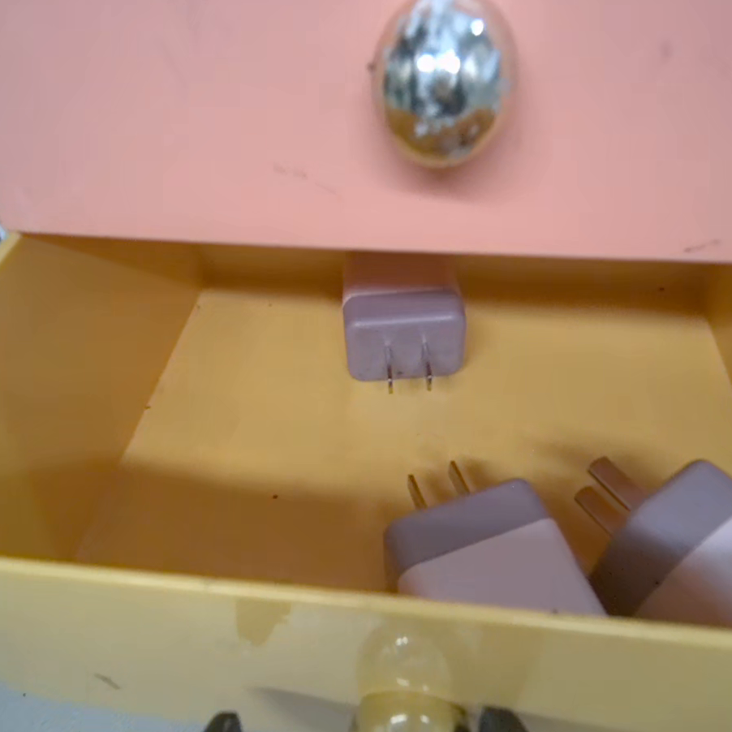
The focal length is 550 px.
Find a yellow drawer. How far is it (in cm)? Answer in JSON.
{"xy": [135, 437], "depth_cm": 19.4}
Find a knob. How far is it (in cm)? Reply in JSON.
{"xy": [444, 52], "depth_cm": 8.0}
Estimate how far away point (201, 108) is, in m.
0.10
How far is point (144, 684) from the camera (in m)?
0.12
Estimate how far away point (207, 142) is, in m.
0.11
